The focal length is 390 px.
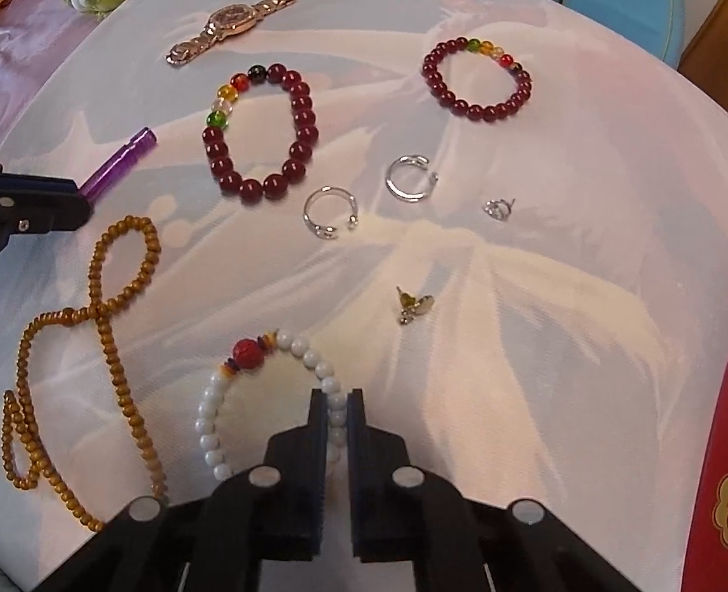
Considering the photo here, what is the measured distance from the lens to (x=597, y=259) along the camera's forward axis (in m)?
0.15

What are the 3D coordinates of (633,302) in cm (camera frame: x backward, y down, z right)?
(-14.7, 0.2, 12.3)

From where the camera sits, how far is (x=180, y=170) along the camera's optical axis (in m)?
0.16

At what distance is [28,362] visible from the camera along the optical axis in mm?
128

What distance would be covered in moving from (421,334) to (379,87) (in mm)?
123

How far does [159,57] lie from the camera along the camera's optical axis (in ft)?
0.60

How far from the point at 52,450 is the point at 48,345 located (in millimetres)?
48

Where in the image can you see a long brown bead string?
(101, 325)

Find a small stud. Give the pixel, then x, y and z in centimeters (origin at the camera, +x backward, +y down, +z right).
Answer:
[497,208], at (-15.6, -3.7, 5.7)

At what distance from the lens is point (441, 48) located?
0.18 meters

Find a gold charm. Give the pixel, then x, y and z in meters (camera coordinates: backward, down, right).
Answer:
(411,305), at (-0.142, 0.004, 0.017)

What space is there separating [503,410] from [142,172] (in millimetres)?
188

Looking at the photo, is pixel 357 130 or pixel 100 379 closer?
pixel 100 379

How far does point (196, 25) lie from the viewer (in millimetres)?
193

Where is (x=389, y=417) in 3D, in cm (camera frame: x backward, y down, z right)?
(-13.1, 4.2, 0.9)

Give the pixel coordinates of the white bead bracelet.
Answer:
[234,388]

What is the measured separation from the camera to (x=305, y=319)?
5.50 inches

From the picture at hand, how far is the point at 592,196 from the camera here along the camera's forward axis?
16.1 centimetres

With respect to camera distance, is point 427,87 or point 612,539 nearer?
point 612,539

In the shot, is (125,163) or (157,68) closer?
(125,163)

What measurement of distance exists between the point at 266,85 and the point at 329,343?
0.13 m
